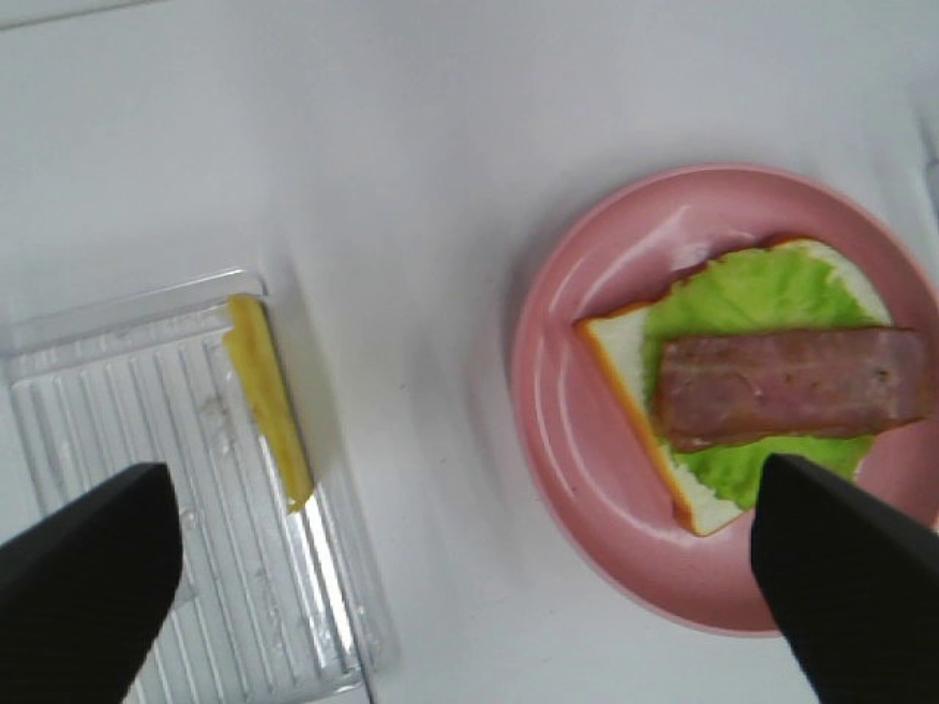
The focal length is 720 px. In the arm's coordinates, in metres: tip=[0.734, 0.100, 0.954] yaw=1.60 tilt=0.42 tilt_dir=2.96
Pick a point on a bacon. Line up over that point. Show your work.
Bacon: at (728, 389)
Spot straight below the gripper: (411, 408)
Offset right in the picture ≈ 0.136 m
Offset up in the picture ≈ 0.012 m
Picture right, in the arm's axes = (cos(yaw), sin(yaw)) = (cos(1.60), sin(1.60)) = (-0.029, 1.000)
Picture up, in the arm's axes = (-sin(yaw), cos(yaw)) = (-1.000, -0.029)
Move = offset right * picture right + offset up * picture up = 0.136 * (-0.029, 1.000) + 0.012 * (-1.000, -0.029) = (-0.016, 0.136) m
Target = tip + move = (0.734, 0.100) + (-0.016, 0.136) = (0.718, 0.236) m
Length of the move = sqrt((-0.016)^2 + 0.136^2) = 0.137 m
Lined up already (within 0.02 m)? 0.137 >= 0.02, so no
